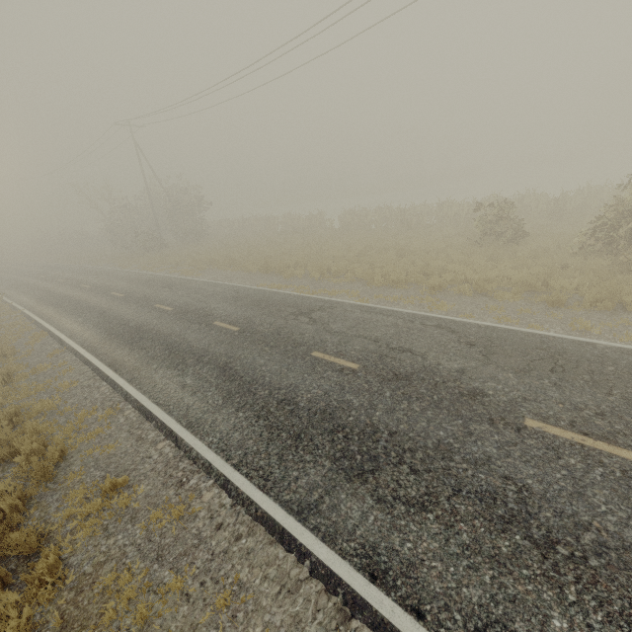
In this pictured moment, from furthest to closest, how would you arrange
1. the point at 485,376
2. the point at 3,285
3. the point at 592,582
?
1. the point at 3,285
2. the point at 485,376
3. the point at 592,582

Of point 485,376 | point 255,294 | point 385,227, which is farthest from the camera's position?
point 385,227

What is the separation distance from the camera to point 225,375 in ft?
27.6

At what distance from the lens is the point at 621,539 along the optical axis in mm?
3697

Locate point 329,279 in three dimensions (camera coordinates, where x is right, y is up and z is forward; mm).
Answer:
(640, 1731, 15180)

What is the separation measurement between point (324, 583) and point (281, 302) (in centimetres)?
983

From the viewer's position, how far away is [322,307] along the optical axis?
1172cm

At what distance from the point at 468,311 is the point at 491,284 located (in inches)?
59.8

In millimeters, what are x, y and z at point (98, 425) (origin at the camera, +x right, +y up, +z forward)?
(-5346, -2679, 7758)

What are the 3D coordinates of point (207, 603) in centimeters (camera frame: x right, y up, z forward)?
(-137, -365, 401)

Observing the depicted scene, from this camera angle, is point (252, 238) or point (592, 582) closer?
point (592, 582)

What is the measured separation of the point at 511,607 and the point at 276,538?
9.48 ft

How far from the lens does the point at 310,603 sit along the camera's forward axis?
3822 millimetres

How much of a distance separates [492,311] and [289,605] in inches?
356

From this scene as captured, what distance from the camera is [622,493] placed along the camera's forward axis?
4.14m

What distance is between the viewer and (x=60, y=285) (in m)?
23.4

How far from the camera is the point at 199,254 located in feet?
84.8

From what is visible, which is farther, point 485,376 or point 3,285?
point 3,285

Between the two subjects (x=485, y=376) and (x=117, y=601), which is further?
(x=485, y=376)
